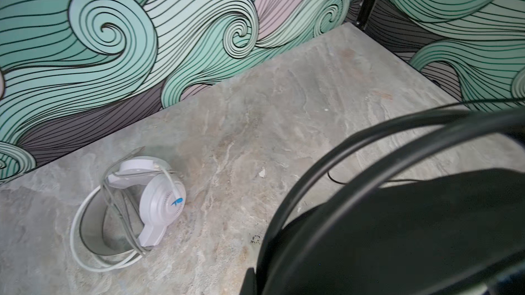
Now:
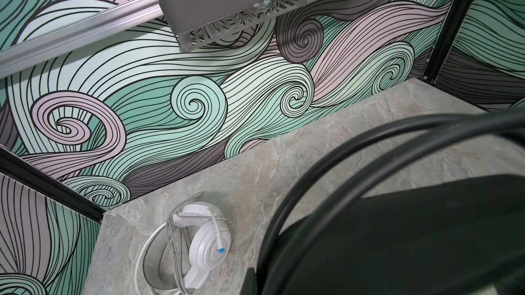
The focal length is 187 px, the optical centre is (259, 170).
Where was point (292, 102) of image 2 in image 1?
[236, 39]
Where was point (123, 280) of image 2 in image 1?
[56, 258]
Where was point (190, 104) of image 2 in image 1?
[103, 30]
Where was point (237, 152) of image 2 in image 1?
[178, 100]
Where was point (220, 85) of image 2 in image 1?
[143, 7]
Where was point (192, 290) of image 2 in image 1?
[149, 248]
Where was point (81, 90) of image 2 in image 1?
out of view
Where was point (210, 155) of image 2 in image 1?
[143, 104]
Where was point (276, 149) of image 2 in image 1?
[222, 95]
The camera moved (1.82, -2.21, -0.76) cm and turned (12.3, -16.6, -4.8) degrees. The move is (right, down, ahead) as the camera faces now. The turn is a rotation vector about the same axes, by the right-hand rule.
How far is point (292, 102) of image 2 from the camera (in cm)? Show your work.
In image 1: (236, 39)
Lens distortion: small, but non-square pixels can throw off triangulation
Depth: about 59.0 cm
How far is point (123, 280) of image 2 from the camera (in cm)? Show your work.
In image 1: (56, 258)
Lens distortion: small, but non-square pixels can throw off triangulation
Depth: about 45.3 cm
